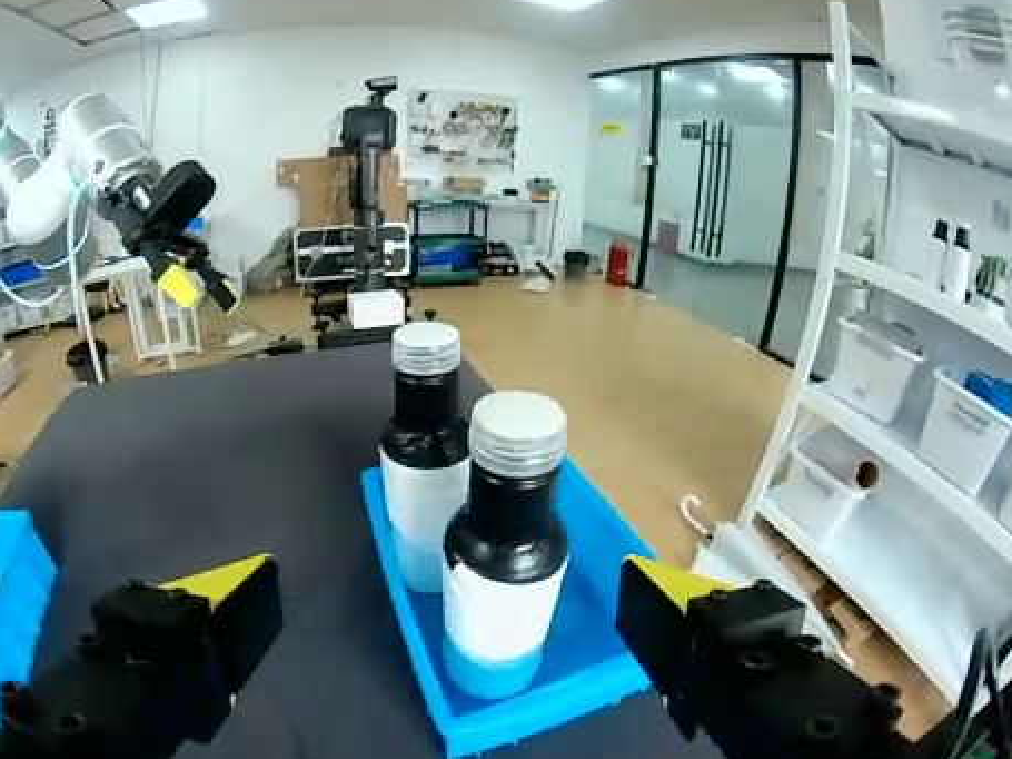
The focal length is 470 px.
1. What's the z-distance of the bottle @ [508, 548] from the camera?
I'd estimate 20.3 cm.
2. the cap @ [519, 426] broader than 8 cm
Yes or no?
no
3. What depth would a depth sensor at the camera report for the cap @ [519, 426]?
Maybe 18.6 cm.
